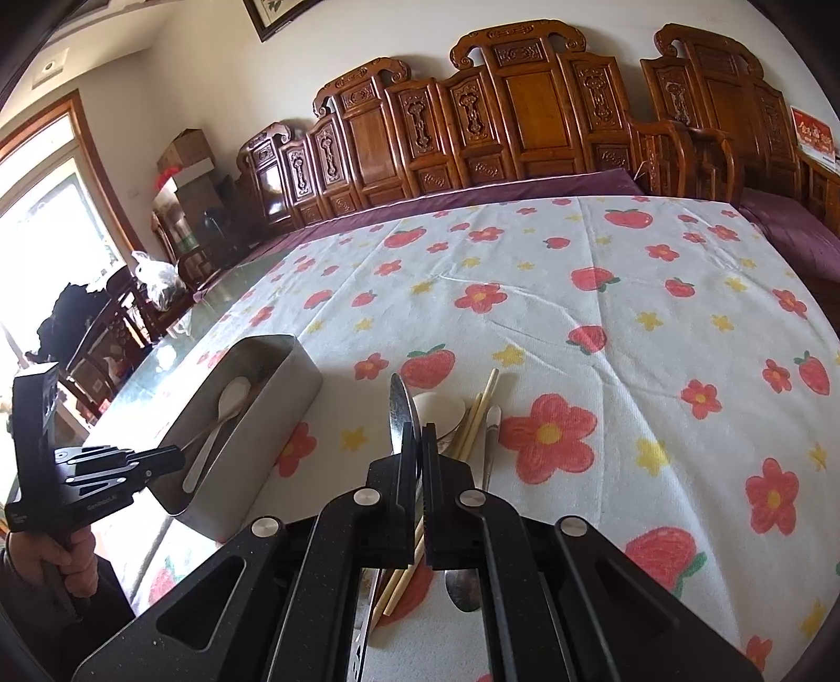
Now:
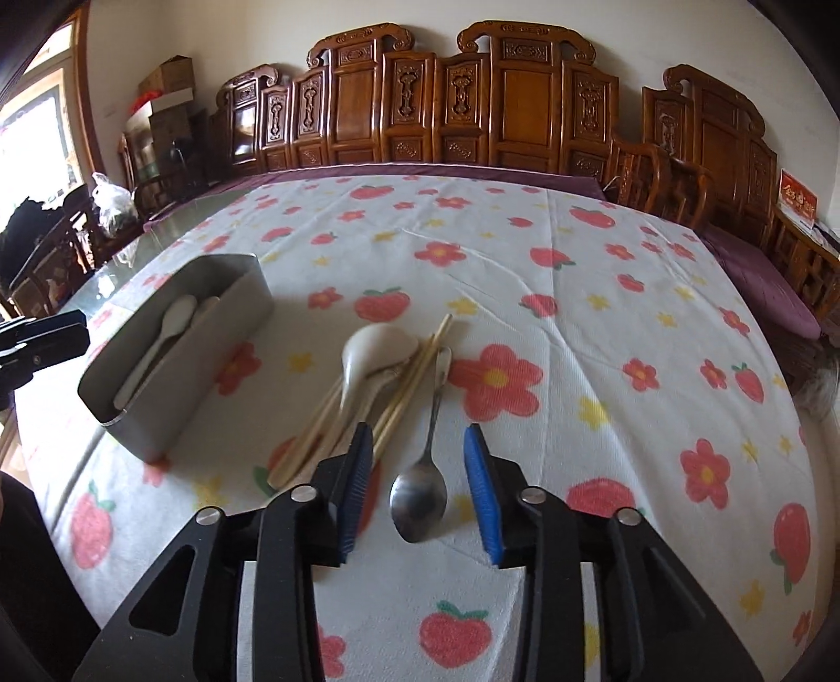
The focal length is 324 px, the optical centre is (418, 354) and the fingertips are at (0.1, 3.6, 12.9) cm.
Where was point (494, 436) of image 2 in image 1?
[548, 499]
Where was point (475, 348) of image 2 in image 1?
[525, 403]
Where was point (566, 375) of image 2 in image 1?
[621, 417]
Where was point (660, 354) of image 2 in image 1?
[718, 368]
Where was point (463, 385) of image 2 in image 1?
[515, 447]
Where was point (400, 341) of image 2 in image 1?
[449, 407]
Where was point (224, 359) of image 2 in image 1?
[281, 440]
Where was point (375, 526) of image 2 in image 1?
[431, 598]
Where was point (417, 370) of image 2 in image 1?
[467, 437]
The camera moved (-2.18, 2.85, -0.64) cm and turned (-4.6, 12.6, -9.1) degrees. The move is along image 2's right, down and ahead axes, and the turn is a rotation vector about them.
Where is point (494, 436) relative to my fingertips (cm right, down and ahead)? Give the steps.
In image 1: (548, 499)
Lens distortion: too large to triangulate
Estimated depth ≈ 19.0 cm
Right of the camera ≈ 4.7 cm
Down from the camera ≈ 5.0 cm
Offset = (right, down, depth) - fingertips = (4.7, 5.0, 19.0) - (0.1, 3.6, 12.9) = (4.6, 1.4, 6.1) cm
Would the fingertips close on that exact spot? no
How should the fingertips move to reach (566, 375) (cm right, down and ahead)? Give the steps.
In image 1: (621, 417)
Lens distortion: too large to triangulate
Estimated depth ≈ 21.8 cm
Right of the camera ≈ 10.7 cm
Down from the camera ≈ 1.6 cm
Offset = (right, down, depth) - fingertips = (10.7, 1.6, 21.8) - (0.1, 3.6, 12.9) = (10.6, -2.0, 8.9) cm
Would the fingertips close on that exact spot? no
